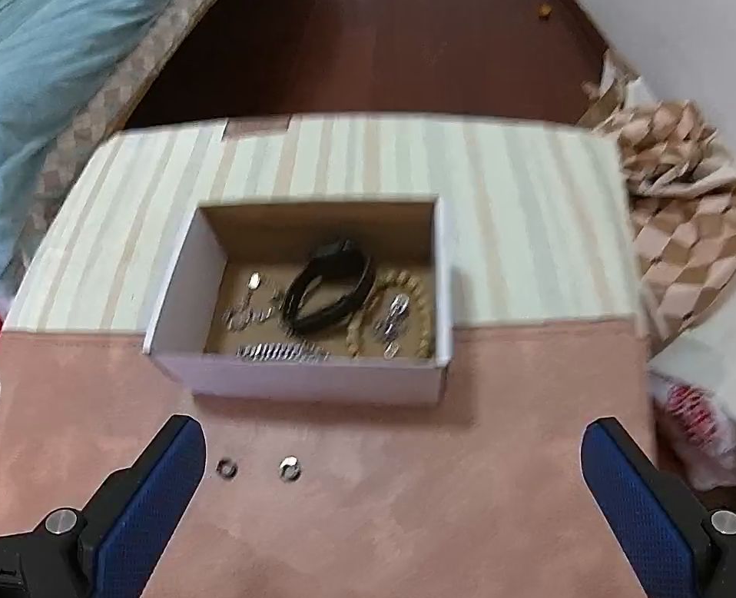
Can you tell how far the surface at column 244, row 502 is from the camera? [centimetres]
Close to 28.5 cm.
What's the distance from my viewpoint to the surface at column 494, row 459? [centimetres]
The camera is 28.6 cm from the surface at column 494, row 459.
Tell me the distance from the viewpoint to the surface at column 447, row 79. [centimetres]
Roughly 125.3 cm from the viewpoint.
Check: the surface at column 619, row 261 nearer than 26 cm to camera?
no
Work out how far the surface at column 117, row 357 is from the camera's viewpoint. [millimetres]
349 mm from the camera.
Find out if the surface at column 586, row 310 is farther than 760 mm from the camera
no
